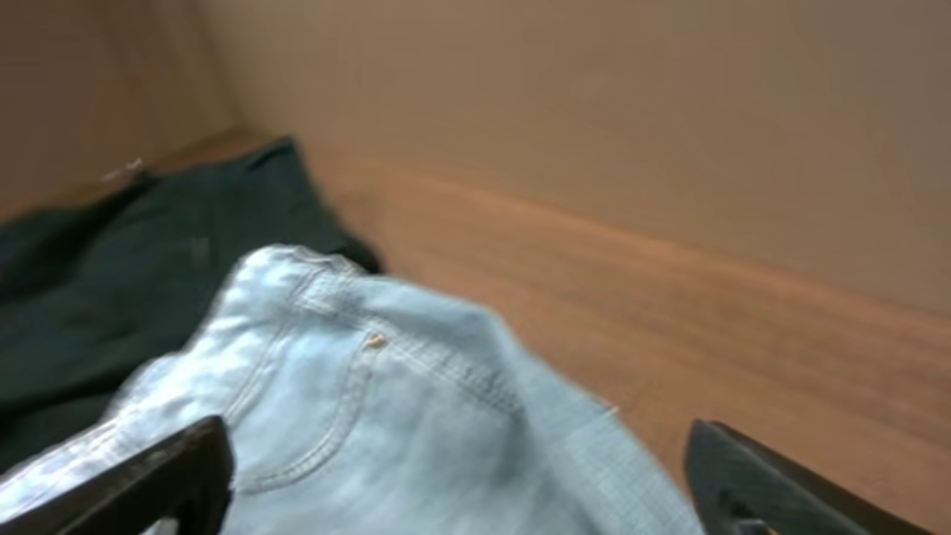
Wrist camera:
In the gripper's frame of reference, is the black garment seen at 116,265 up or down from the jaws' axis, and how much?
Down by 7.2 cm

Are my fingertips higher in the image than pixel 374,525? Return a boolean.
True

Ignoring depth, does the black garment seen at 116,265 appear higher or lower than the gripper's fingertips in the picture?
Higher

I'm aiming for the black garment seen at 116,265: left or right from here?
Left

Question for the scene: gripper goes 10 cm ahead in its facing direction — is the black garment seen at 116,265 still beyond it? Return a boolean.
True

